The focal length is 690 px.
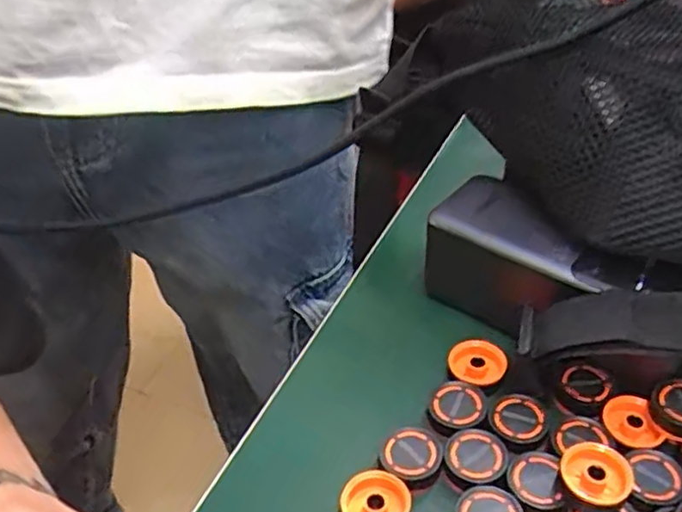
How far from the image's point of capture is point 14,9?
1.164 feet

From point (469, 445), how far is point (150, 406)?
1.117m

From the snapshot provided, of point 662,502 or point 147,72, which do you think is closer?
point 662,502

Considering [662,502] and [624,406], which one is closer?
[662,502]

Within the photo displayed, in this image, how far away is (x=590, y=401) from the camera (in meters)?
0.284

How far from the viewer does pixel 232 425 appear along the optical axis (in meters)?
0.738

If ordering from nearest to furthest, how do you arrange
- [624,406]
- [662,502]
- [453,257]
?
1. [662,502]
2. [624,406]
3. [453,257]

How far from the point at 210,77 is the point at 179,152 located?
0.070 meters

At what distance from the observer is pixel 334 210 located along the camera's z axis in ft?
1.656

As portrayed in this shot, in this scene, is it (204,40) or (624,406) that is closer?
(624,406)

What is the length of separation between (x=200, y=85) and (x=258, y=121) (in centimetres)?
5.1

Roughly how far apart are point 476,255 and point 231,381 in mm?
416

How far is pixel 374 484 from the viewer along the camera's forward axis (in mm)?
261

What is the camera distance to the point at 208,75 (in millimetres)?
402

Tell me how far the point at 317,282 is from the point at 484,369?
24.2 centimetres

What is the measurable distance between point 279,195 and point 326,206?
3.8 centimetres

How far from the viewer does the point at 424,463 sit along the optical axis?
0.888 ft

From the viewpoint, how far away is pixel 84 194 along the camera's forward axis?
470mm

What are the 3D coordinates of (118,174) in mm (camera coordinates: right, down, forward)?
(-146, -53, 462)

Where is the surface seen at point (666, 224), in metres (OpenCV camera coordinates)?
(0.130, -0.013, 0.269)

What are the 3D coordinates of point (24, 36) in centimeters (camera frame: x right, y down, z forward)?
(-16.0, -11.1, 36.1)

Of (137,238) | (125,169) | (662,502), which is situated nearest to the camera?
(662,502)

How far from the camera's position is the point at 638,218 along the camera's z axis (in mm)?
278
